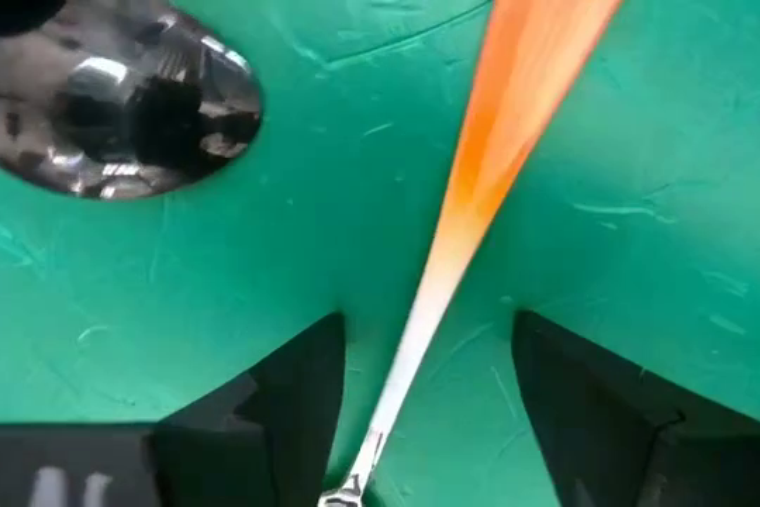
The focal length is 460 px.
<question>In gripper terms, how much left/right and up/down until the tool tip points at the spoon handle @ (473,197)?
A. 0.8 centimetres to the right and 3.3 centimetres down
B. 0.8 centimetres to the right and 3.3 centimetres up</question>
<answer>B.</answer>
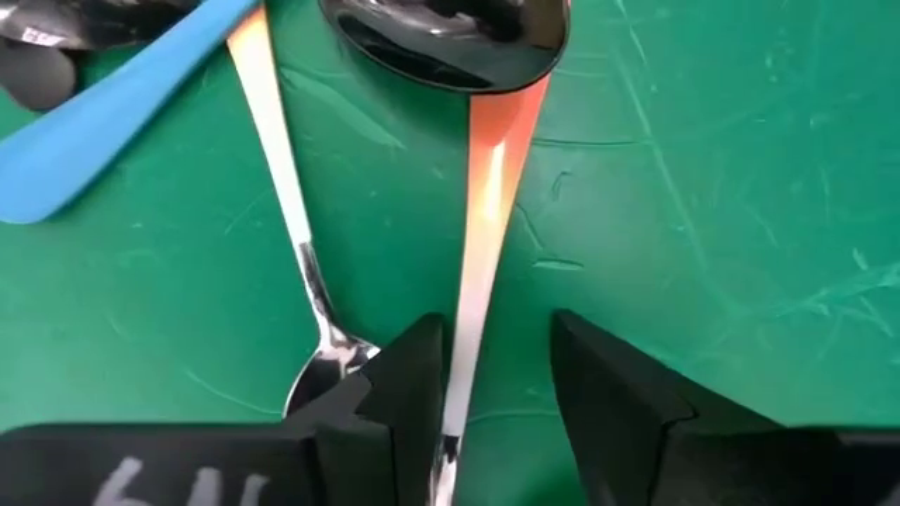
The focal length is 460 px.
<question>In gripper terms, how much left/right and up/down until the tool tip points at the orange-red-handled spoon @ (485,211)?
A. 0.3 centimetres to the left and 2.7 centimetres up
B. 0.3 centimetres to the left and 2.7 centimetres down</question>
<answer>A.</answer>
